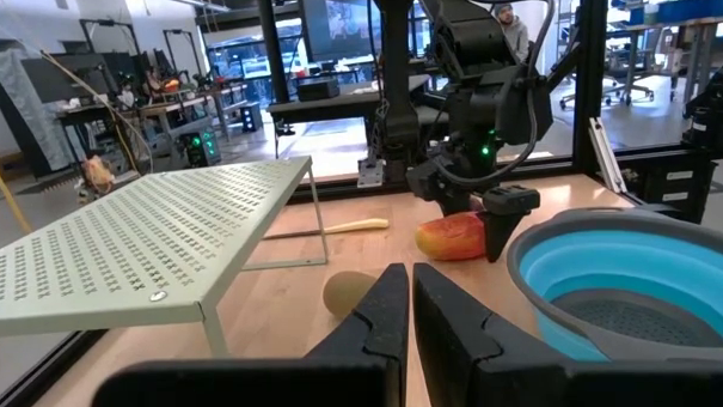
(1) In this picture, how far from the camera is the spot at (50,274)? Don't use digits.
Solution: Twenty-seven centimetres
(2) Which of the spot at (595,193) and the spot at (169,151) is the camera farther from?
Solution: The spot at (169,151)
(3) Measure how far the spot at (568,280) and the spot at (405,285) are from each other. Don't use digits.
Solution: Thirty-six centimetres
(4) Checking: how far is the spot at (702,151) from my camera right now? Don't use digits.
Solution: Seventy-two centimetres
(5) am i right that the spot at (568,280) is further from camera than the spot at (405,285)
Answer yes or no.
Solution: Yes
(6) How far are the spot at (6,140) and the spot at (702,151) from each other? Don't use digits.
Solution: Five hundred seventy-two centimetres
(7) Estimate depth: the spot at (6,140). Don't use digits.
Solution: Four hundred twenty-two centimetres
